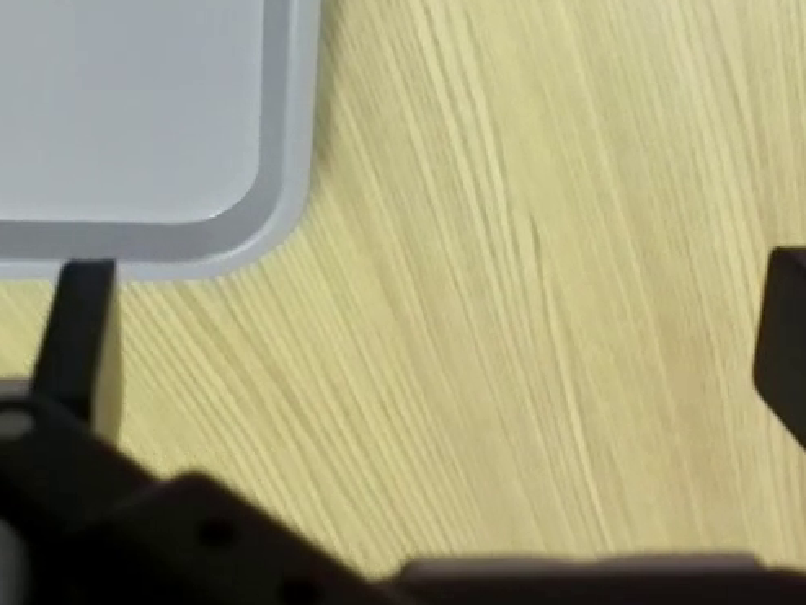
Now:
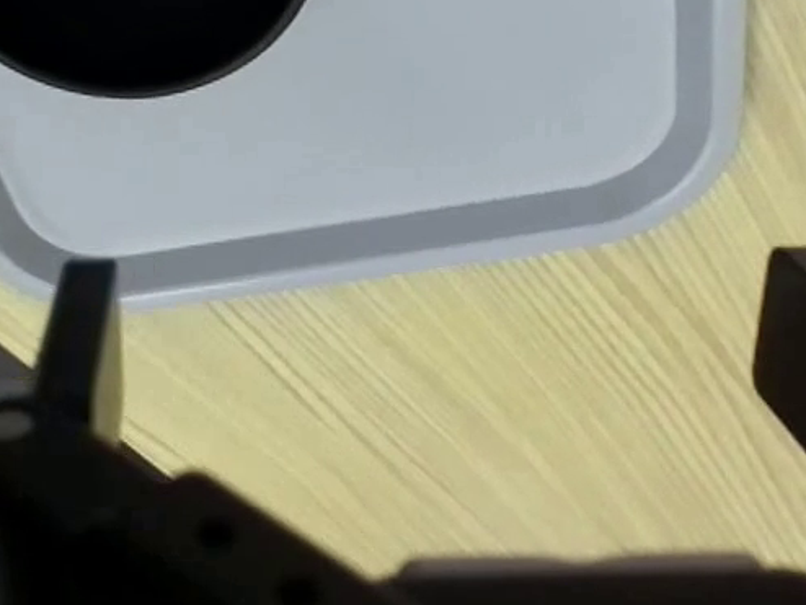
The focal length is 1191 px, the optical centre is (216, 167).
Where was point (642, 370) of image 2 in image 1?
[220, 407]
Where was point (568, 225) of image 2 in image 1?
[150, 258]
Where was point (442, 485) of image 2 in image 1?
hidden
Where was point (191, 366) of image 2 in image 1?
out of view
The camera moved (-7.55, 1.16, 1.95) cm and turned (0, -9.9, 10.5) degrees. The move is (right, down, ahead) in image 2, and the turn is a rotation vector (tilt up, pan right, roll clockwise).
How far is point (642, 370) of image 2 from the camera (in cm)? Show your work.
Match in image 1: (220, 407)
Lens distortion: small
Without the rotation = (220, 407) rotated by (0, 9.9, -10.5) degrees = (472, 388)
Parallax in x = 472 - 642 = -170 px
Pixels from centre = 472 - 216 = 256 px
Depth = (focal length * move right - pixels from centre * move ahead) / parallax = (1191 * (-7.55) - 256 * 1.95) / (-170) = (-8992.05 - 499.2) / (-170) = -9491.25 / (-170) = 55.8 cm
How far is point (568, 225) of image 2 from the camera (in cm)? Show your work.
Match in image 1: (150, 258)
Lens distortion: small
Without the rotation = (150, 258) rotated by (0, 9.9, -10.5) degrees = (373, 250)
Parallax in x = 373 - 568 = -195 px
Pixels from centre = 373 - 216 = 157 px
Depth = (focal length * move right - pixels from centre * move ahead) / parallax = (1191 * (-7.55) - 157 * 1.95) / (-195) = (-8992.05 - 306.15) / (-195) = -9298.2 / (-195) = 47.7 cm
